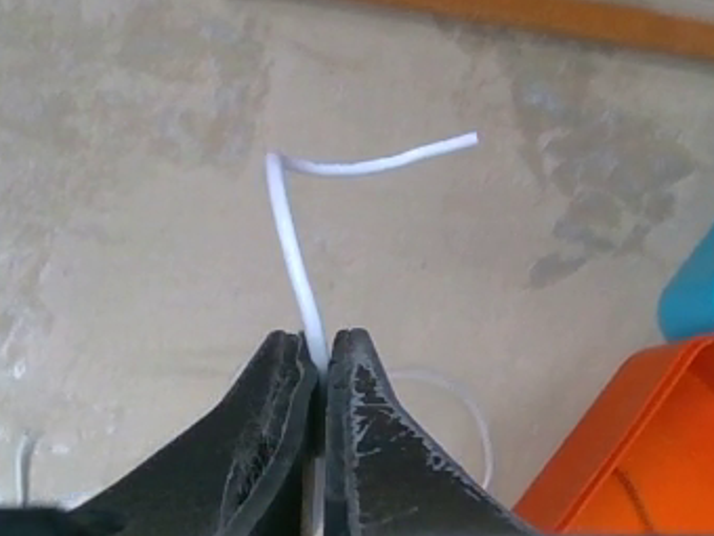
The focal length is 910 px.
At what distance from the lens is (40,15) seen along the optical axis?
417mm

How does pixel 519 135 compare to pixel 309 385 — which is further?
pixel 519 135

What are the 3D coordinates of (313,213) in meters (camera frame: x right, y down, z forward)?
(-0.020, -0.026, 0.425)

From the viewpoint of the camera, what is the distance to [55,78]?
1.356 ft

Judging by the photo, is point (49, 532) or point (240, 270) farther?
point (240, 270)

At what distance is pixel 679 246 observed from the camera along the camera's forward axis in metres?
0.457

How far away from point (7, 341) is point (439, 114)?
0.741ft

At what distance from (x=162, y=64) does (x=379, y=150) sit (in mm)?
111

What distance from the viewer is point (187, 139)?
0.420m

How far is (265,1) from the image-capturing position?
0.441 m

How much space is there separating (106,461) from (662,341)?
0.873ft

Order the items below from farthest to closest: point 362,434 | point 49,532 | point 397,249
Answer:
point 397,249 > point 362,434 > point 49,532

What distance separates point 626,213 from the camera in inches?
17.95

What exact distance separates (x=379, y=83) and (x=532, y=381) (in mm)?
162

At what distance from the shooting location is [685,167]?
46.8 centimetres

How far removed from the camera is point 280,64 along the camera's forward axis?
1.428ft

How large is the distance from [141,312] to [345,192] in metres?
0.108

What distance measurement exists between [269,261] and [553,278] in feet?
0.454

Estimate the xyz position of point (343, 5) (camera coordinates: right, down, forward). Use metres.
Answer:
(-0.007, -0.133, 0.448)

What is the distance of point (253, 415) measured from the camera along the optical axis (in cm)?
10.4

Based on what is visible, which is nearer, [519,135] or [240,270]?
[240,270]

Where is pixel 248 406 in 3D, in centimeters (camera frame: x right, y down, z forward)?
(-1.2, 1.6, 10.6)

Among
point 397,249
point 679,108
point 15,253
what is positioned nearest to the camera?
point 15,253
